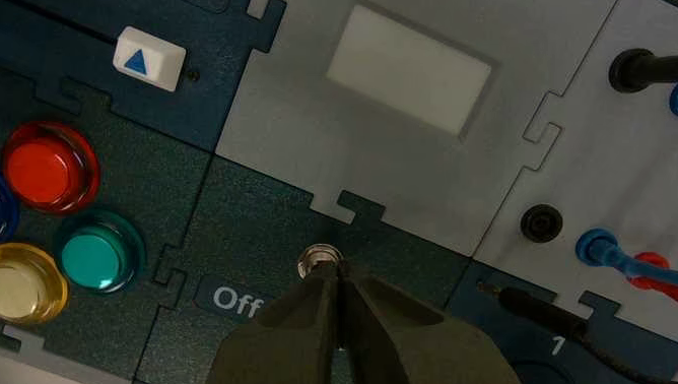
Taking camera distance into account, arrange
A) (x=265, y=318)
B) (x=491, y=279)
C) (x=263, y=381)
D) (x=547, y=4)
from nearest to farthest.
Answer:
(x=263, y=381), (x=265, y=318), (x=547, y=4), (x=491, y=279)

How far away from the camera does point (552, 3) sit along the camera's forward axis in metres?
0.14

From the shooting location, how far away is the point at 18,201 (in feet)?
0.48

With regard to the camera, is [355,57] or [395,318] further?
[355,57]

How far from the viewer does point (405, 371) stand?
71mm

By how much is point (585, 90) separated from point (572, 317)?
0.249ft

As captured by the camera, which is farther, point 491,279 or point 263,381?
point 491,279

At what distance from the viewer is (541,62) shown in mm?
147

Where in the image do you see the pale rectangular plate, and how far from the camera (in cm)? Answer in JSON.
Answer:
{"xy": [409, 68], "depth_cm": 14.5}

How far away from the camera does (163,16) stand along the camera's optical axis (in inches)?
5.35

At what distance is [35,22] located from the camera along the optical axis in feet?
0.44

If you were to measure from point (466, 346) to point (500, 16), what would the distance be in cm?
11.0

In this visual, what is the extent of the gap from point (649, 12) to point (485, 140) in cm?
6.3

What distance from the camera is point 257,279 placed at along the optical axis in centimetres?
16.2

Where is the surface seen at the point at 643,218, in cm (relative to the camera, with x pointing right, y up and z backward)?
(11.1, -1.0, -16.3)

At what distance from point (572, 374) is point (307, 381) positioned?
0.513 feet

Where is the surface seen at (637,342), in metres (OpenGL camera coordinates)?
(0.119, -0.060, -0.177)

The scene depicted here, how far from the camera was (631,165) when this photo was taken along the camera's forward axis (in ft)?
0.52
